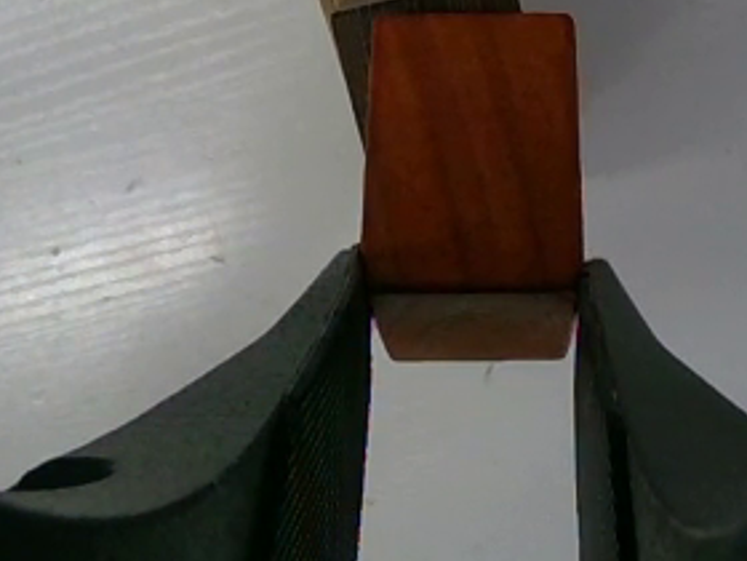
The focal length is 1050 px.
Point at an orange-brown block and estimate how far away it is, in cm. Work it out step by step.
Position in the image: (473, 177)
Endpoints: (473, 14), (473, 289)
Apparent size = 289 - 14 = 275 px
Physical size ≈ 4.4 cm
Distance from the camera = focal length · physical size / apparent size = 1050 · 4.4 / 275 = 16.8 cm
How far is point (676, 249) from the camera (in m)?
0.321
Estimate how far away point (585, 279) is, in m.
0.140
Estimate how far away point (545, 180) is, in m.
0.157
